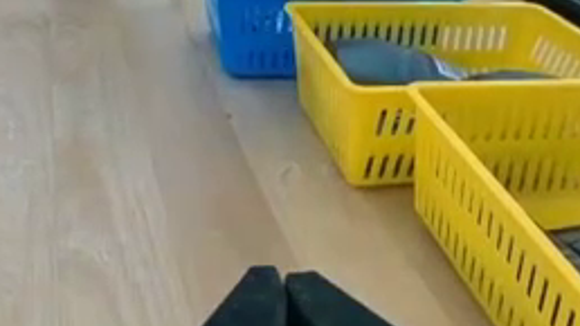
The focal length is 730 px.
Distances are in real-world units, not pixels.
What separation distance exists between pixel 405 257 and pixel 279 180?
0.08 m

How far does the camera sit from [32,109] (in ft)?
1.37

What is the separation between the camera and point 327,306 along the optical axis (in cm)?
9.1

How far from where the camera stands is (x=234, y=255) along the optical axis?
1.057 feet

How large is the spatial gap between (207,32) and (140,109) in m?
0.14

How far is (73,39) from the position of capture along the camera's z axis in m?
0.52

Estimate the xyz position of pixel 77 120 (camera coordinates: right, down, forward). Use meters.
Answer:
(-0.123, -0.024, 0.410)

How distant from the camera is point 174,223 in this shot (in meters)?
0.34

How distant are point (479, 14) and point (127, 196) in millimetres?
250

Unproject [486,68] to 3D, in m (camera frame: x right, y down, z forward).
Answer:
(0.122, -0.060, 0.480)

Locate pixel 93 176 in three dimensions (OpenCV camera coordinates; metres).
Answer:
(-0.101, 0.007, 0.362)

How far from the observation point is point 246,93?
470 mm

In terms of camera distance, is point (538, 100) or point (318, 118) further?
point (318, 118)

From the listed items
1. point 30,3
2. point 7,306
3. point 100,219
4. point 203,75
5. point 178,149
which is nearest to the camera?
point 7,306

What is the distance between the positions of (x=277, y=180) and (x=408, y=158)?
66mm

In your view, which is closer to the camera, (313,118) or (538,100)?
(538,100)

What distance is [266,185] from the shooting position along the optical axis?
37.4cm

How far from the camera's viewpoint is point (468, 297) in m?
0.31

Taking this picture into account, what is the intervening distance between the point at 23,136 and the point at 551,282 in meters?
0.28

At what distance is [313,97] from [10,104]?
0.18m

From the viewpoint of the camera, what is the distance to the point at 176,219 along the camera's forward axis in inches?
13.33

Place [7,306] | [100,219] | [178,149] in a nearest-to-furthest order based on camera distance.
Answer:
[7,306] < [100,219] < [178,149]

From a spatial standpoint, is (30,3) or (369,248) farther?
(30,3)
